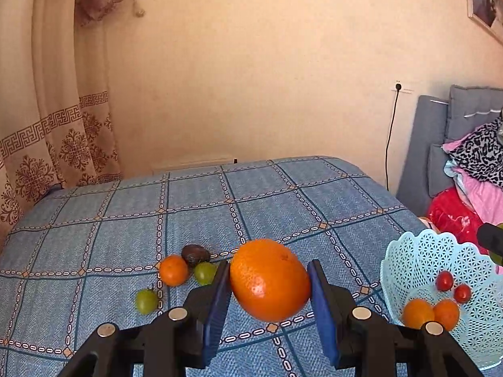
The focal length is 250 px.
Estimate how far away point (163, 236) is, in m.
0.359
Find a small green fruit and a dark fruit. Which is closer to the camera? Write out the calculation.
Small green fruit: at (146, 301), depth ≈ 24.2 cm
Dark fruit: at (195, 254), depth ≈ 30.4 cm
Compare the depths: 24.2 < 30.4
Answer: small green fruit
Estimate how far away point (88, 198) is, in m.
0.433
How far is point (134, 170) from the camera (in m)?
1.101
